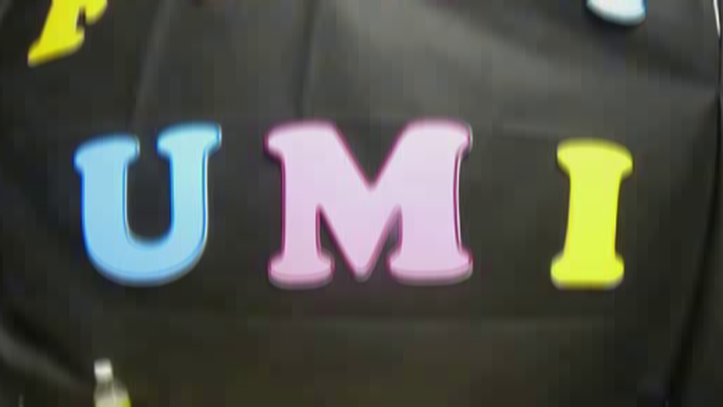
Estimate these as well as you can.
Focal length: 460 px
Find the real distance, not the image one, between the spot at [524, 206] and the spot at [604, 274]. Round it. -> My estimate is 9 in.
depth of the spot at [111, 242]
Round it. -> Maybe 32 in.
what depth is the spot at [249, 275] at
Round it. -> Its depth is about 31 in.
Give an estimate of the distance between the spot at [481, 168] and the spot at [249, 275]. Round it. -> It comes to 18 in.
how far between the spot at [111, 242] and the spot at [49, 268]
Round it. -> About 8 in apart.
